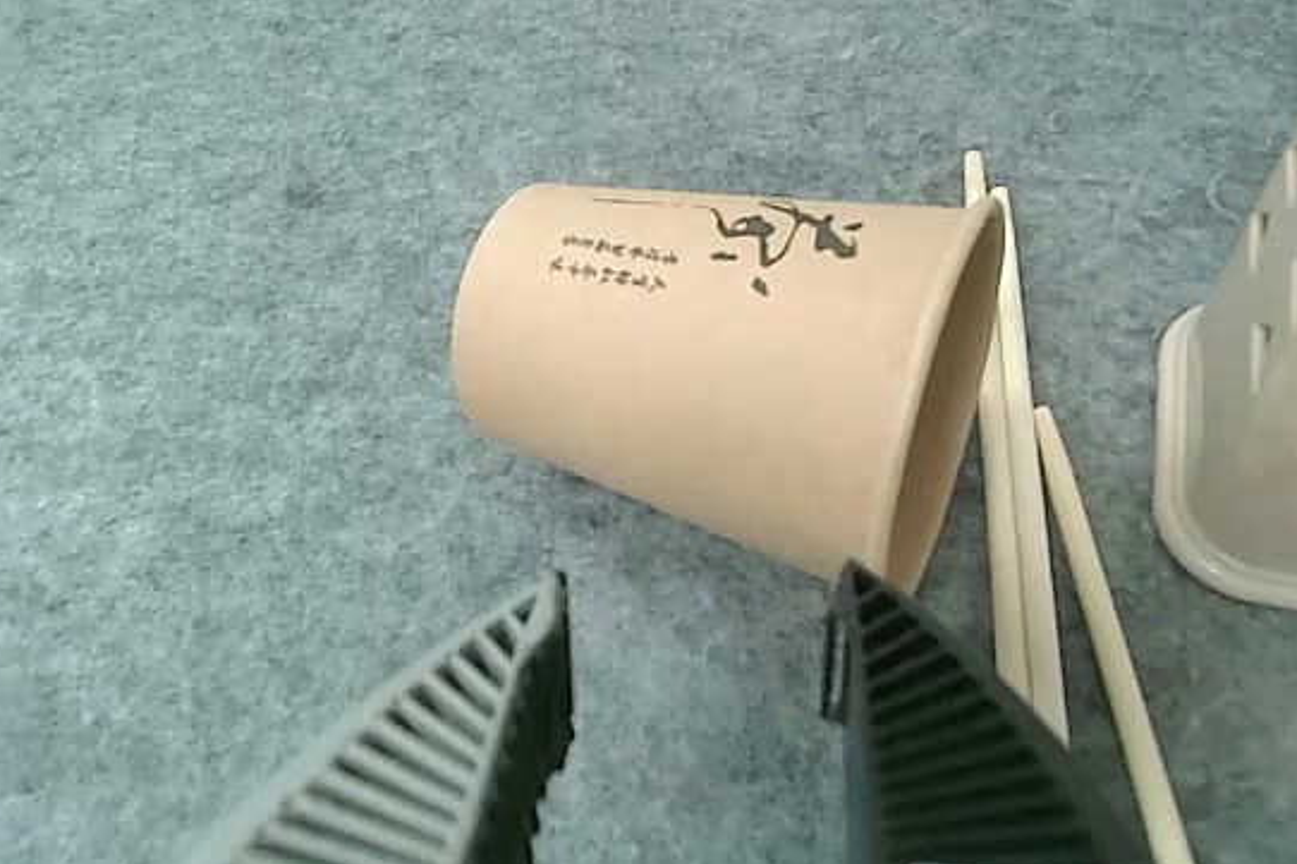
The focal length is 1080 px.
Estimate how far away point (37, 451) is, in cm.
23.7
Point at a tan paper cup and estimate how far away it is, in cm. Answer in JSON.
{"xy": [750, 364], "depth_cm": 15.5}
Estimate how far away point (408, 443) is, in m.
0.235
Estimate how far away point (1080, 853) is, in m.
0.084
